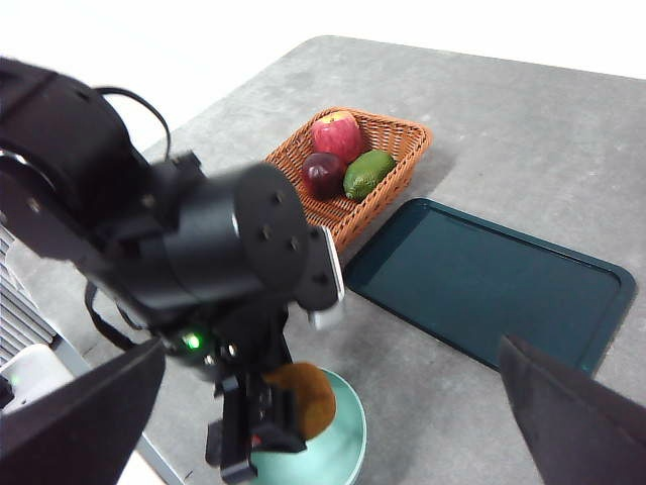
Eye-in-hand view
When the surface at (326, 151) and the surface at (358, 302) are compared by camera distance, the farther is the surface at (326, 151).
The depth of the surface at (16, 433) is 8 cm.
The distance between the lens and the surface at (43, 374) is 53 cm.
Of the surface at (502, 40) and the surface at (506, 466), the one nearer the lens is the surface at (506, 466).
